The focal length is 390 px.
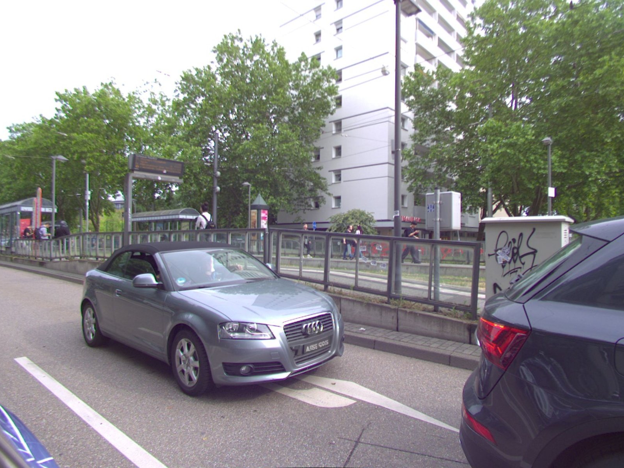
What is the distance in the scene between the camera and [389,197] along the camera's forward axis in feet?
129

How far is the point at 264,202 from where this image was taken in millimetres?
36154

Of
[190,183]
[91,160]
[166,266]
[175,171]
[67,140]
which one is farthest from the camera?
[67,140]

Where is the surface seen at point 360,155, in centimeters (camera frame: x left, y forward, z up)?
(-523, 4137, 816)

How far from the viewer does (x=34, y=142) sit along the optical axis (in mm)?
52736

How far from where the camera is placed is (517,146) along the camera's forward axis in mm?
26226

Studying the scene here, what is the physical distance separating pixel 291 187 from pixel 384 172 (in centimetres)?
953

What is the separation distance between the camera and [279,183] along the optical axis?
37.6 metres

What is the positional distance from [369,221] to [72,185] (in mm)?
41683

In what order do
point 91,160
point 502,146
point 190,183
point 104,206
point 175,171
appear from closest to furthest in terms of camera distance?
point 175,171
point 502,146
point 190,183
point 91,160
point 104,206

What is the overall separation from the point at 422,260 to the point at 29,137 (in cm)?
5649

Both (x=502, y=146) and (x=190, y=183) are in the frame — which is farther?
(x=190, y=183)

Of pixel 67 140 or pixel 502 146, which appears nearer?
pixel 502 146

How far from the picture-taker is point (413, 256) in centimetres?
1563

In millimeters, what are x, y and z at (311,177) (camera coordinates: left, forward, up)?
(70, 40012, 5643)

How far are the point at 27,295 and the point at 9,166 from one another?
62431 mm

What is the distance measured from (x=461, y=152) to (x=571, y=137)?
12.2 m

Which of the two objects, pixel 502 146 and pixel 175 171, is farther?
pixel 502 146

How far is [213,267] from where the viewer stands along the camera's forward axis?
15.9 ft

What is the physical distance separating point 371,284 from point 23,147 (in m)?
57.3

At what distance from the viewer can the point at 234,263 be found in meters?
5.03

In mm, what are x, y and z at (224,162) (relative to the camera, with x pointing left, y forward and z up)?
(10483, 47283, 8472)

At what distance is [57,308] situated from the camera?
8.44 m
